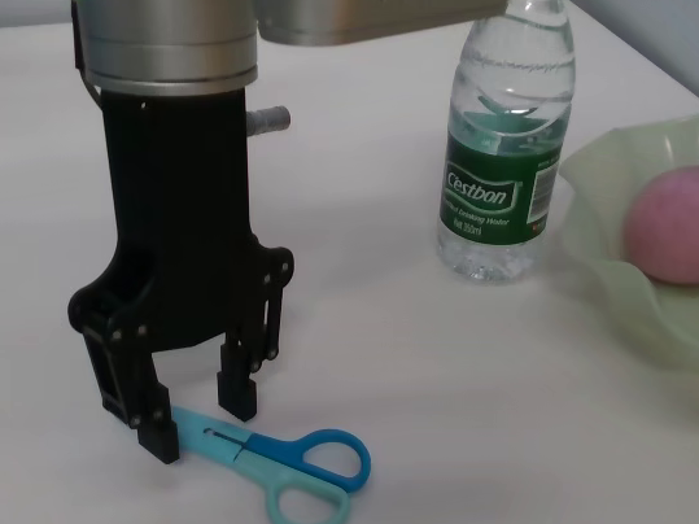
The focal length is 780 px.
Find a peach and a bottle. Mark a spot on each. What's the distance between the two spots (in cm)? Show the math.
Peach: at (689, 225), depth ~ 41.1 cm
Bottle: at (505, 156), depth ~ 39.2 cm
Gap across the image ~ 10.4 cm
Depth gap = 41.1 - 39.2 = 1.9 cm
Straight-line distance = sqrt(gap across the image**2 + depth gap**2) = sqrt(10.4**2 + 1.9**2) = 10.6 cm
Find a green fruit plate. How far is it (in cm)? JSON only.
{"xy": [641, 311], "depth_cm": 37.8}
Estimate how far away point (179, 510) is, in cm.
32.6
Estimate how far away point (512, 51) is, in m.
0.371
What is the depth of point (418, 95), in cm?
63.8
